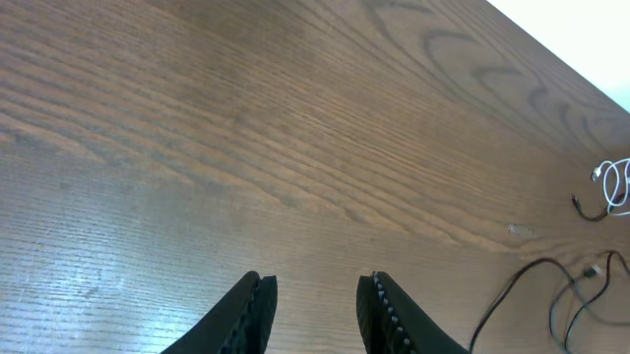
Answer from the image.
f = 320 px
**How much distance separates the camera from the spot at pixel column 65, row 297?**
Roughly 260 mm from the viewpoint.

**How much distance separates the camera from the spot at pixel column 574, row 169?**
Roughly 589 mm from the viewpoint.

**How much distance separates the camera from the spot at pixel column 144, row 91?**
Roughly 275 mm from the viewpoint.

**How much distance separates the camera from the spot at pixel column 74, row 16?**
Roughly 251 mm from the viewpoint.

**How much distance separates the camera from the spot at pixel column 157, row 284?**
Roughly 290 mm from the viewpoint.

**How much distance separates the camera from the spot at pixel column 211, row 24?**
Roughly 296 mm from the viewpoint.

